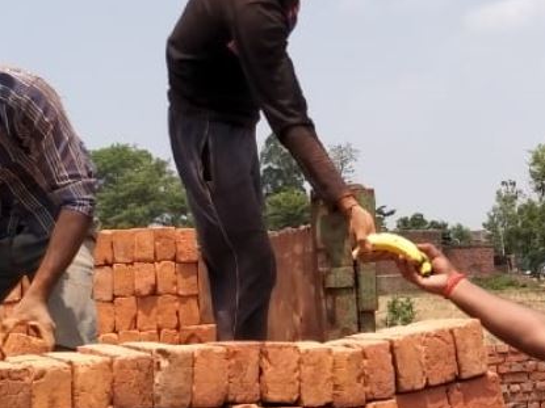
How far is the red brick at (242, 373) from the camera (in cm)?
361.3
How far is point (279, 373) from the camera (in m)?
3.654
